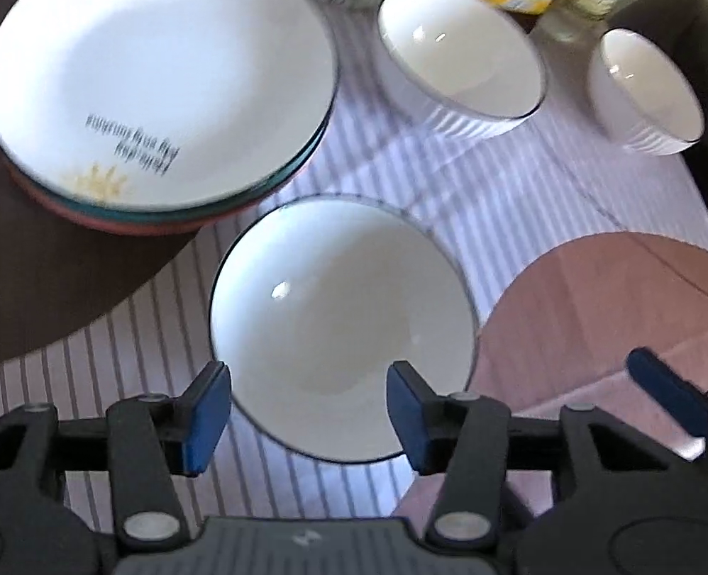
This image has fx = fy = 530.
Question: i need the depth for the spot at pixel column 119, row 367
Roughly is fine. Don't use digits.
Answer: Two hundred forty millimetres.

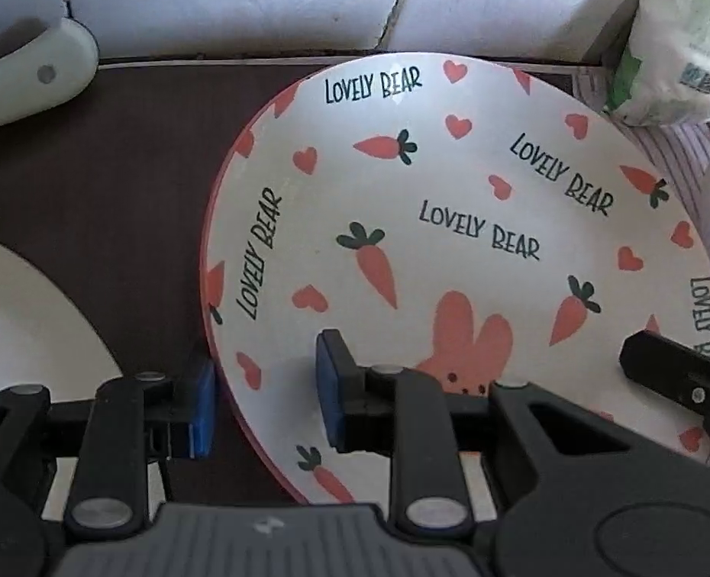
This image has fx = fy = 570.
Question: i need the depth for the spot at pixel column 435, row 43
Roughly is fine. Don't use digits.
Answer: Two hundred seventy-five millimetres.

